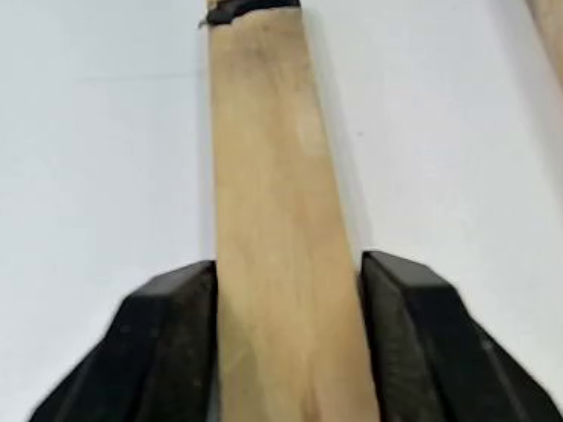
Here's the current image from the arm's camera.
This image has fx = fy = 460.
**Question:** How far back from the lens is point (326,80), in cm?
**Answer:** 14.0 centimeters or so.

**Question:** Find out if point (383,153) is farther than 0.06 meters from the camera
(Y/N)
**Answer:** Y.

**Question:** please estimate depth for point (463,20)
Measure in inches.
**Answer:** I'd say 5.9 inches.

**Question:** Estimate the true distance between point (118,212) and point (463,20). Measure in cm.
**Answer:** Close to 11.9 centimeters.

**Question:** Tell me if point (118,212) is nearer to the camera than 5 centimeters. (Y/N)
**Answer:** N.

